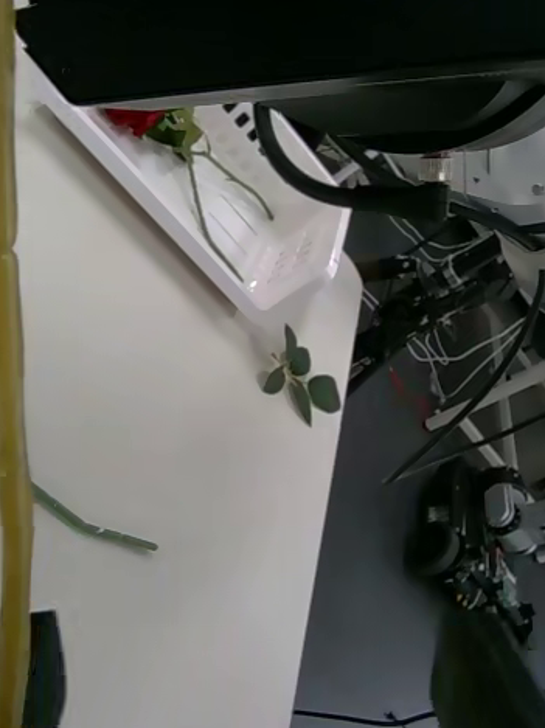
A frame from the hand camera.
Comparing pixel (x=315, y=357) and pixel (x=407, y=536), the more distant object is pixel (x=407, y=536).
Looking through the camera, pixel (x=376, y=683) is about 70 in away.
From the viewpoint, pixel (x=364, y=648) is farther than pixel (x=182, y=435) by approximately 50 in.
From the camera, pixel (x=447, y=270) is more distant than pixel (x=129, y=657) by 28 in.
Pixel (x=129, y=657) and pixel (x=376, y=683) sit about 63 in from each other.
The Euclidean distance from pixel (x=182, y=435) to pixel (x=407, y=536) measures 76 in.
